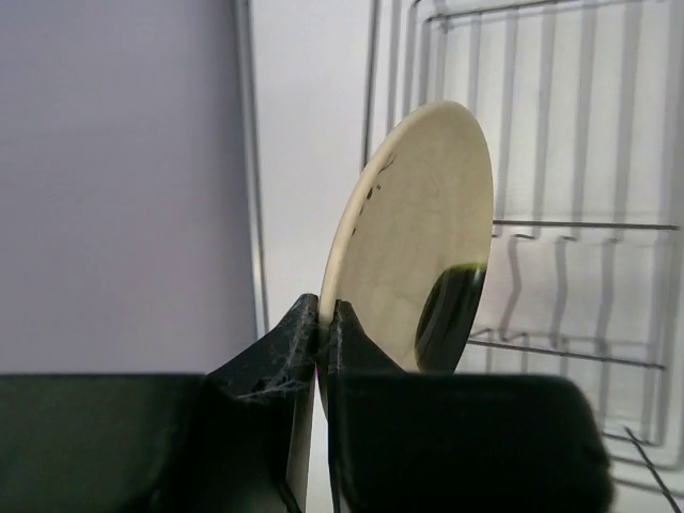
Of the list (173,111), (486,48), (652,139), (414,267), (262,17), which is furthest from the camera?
(262,17)

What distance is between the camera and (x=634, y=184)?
354mm

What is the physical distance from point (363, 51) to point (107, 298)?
35.2 centimetres

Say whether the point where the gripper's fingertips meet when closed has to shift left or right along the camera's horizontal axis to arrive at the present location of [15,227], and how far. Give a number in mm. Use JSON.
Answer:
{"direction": "left", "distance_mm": 231}

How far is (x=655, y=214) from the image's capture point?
1.143ft

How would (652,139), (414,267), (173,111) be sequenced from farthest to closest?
(173,111), (652,139), (414,267)

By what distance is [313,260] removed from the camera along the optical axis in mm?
465

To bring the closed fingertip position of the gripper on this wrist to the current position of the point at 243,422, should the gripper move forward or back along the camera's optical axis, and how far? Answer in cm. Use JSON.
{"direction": "back", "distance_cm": 10.3}

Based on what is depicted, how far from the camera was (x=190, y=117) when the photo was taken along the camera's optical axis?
469mm

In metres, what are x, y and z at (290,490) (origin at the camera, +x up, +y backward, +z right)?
(-0.042, -0.076, -0.009)

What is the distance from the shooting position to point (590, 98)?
14.45 inches

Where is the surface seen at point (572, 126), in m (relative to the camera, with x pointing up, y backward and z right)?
(0.120, -0.372, 0.206)

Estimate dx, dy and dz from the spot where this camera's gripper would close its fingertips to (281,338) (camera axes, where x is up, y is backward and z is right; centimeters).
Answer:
(-0.2, 4.7, -0.9)

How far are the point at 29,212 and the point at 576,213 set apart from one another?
1.463 feet

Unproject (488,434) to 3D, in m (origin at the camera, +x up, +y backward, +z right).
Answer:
(-0.013, -0.031, 0.011)

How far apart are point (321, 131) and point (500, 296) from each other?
0.838ft

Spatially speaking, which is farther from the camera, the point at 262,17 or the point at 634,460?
the point at 262,17

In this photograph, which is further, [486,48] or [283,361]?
[486,48]

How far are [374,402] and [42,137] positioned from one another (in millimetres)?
391

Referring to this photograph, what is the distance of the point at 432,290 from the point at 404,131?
92mm

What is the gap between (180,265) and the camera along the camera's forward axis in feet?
1.440

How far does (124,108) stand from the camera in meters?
0.396

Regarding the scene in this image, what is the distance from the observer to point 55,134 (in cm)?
33.3

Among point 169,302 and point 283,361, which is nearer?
point 283,361

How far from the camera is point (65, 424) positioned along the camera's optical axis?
0.032 meters

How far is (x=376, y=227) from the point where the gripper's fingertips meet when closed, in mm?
41

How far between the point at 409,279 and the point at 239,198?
0.355 metres
